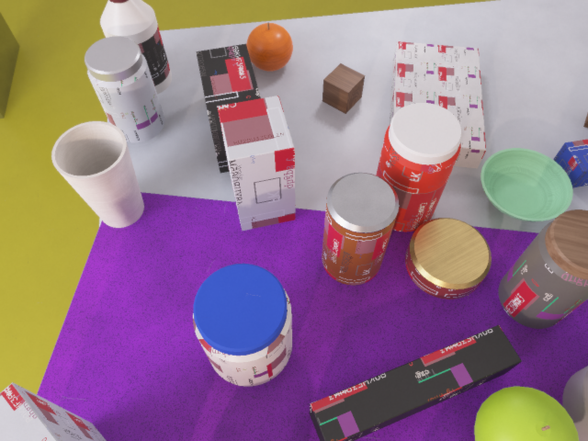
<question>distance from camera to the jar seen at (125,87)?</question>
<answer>approximately 57.2 cm</answer>
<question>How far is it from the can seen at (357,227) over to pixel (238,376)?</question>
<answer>approximately 17.2 cm</answer>
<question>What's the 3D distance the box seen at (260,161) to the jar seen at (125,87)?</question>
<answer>approximately 20.2 cm</answer>
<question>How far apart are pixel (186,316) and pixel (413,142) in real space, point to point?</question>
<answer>approximately 28.9 cm</answer>
